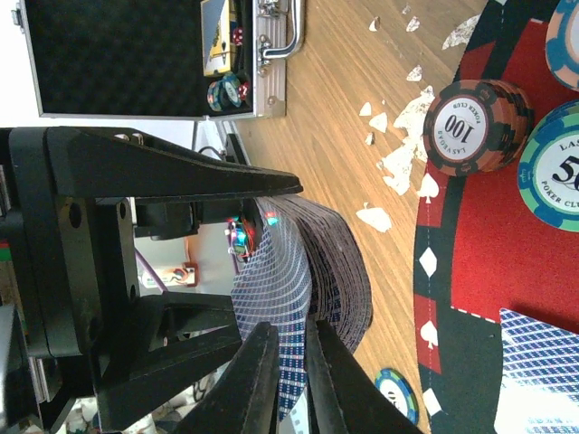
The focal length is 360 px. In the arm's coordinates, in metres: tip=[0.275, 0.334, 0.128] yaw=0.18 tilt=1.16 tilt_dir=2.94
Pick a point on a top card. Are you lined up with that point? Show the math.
Top card: at (294, 362)
Where the gripper would land if it went straight down: (357, 325)
Offset right in the picture ~ -0.005 m
Offset up in the picture ~ -0.010 m
Picture right, in the arm's axes = (cos(yaw), sin(yaw)) = (cos(0.18), sin(0.18)) = (0.984, 0.179)
Picture up, in the arm's axes = (-sin(yaw), cos(yaw)) = (-0.179, 0.984)
Move = offset right * picture right + offset up * picture up = -0.005 * (0.984, 0.179) + (-0.010) * (-0.179, 0.984) = (-0.003, -0.011) m
Target = tip + move = (0.275, 0.334) + (-0.003, -0.011) = (0.272, 0.323) m
Distance to move = sqrt((-0.003)**2 + (-0.011)**2) = 0.011 m
Lined up (within 0.02 m)? 0.011 < 0.02, so yes
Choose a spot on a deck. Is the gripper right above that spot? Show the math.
Deck: at (344, 271)
Where the gripper would land if it went straight down: (357, 325)
Offset right in the picture ~ -0.002 m
Offset up in the picture ~ 0.016 m
Picture right, in the arm's axes = (cos(yaw), sin(yaw)) = (cos(0.18), sin(0.18)) = (0.984, 0.179)
Picture up, in the arm's axes = (-sin(yaw), cos(yaw)) = (-0.179, 0.984)
Move = offset right * picture right + offset up * picture up = -0.002 * (0.984, 0.179) + 0.016 * (-0.179, 0.984) = (-0.005, 0.015) m
Target = tip + move = (0.275, 0.334) + (-0.005, 0.015) = (0.270, 0.349) m
Distance to move = sqrt((-0.005)**2 + 0.015**2) = 0.016 m
Lined up (within 0.02 m)? 0.016 < 0.02, so yes
